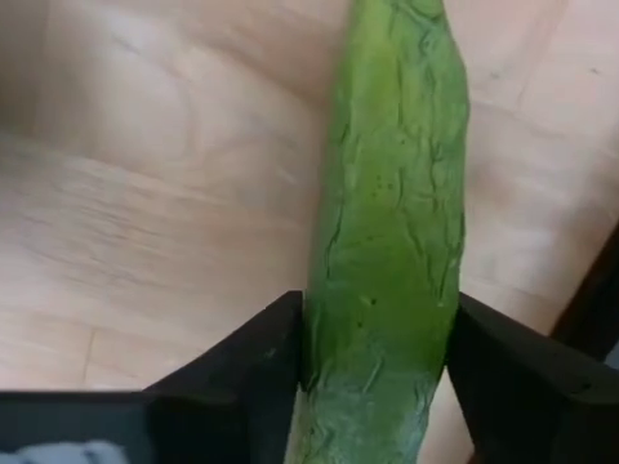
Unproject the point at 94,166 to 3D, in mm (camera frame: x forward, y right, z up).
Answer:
(99, -50, 15)

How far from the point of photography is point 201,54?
0.092 metres

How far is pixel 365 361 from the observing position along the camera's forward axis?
0.085 metres

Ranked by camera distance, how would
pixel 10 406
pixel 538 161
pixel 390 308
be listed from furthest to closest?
pixel 538 161, pixel 390 308, pixel 10 406

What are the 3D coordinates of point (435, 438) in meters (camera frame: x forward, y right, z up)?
(0.140, 0.043, -0.071)

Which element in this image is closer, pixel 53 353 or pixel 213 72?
pixel 213 72

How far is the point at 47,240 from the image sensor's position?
0.105m

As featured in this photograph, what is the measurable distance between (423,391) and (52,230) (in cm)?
9.5

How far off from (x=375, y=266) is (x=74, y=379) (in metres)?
0.096

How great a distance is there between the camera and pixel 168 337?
0.117 metres

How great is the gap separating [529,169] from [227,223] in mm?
80

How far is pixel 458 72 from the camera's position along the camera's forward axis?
0.074m

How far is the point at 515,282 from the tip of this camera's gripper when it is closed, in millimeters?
46

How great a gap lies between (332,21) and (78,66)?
56mm

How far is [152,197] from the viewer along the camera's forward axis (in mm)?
103

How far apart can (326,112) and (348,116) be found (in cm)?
2.4

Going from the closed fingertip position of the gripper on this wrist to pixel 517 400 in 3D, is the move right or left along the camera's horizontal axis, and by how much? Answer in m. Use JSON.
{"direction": "right", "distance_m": 0.019}

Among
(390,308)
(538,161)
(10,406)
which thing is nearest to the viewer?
(10,406)

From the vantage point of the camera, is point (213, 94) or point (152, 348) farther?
point (152, 348)

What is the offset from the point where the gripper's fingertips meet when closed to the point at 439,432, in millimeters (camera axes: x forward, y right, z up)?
(31, 29, -49)

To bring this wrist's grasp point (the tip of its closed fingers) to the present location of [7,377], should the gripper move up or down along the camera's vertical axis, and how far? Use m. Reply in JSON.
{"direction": "down", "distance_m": 0.021}

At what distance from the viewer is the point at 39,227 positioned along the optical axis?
10.3cm

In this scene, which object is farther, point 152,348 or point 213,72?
point 152,348

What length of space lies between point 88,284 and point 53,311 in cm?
1.3

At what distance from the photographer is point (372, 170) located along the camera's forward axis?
77 millimetres

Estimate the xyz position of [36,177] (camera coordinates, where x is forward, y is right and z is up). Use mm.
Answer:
(99, -63, 13)

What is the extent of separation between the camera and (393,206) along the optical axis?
0.256 ft
